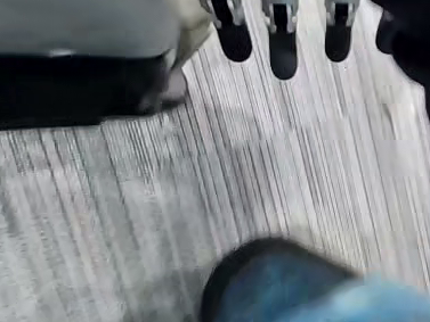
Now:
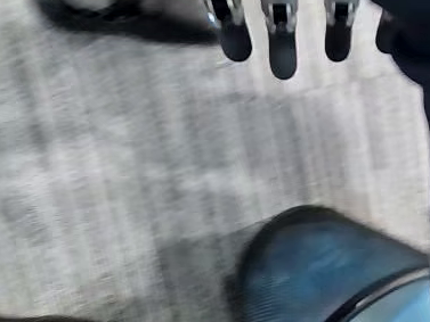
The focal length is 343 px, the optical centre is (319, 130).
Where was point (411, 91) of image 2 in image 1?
[343, 139]
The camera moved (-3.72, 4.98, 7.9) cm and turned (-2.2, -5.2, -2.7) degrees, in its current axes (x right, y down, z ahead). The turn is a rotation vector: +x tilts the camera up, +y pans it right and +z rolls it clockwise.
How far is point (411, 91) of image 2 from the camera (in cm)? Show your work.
Match in image 1: (343, 139)
Lens distortion: small
With the camera's turn undone = (343, 139) rotated by (2.2, 5.2, 2.7) degrees = (374, 128)
Shift in x = 374 - 411 = -37 px
Pixels from centre = 374 - 319 = 55 px
Depth = (focal length · move right - pixels from centre · move ahead) / shift = (343 · (-3.72) - 55 · 7.9) / (-37) = (-1275.96 - 434.5) / (-37) = -1710.46 / (-37) = 46.2 cm
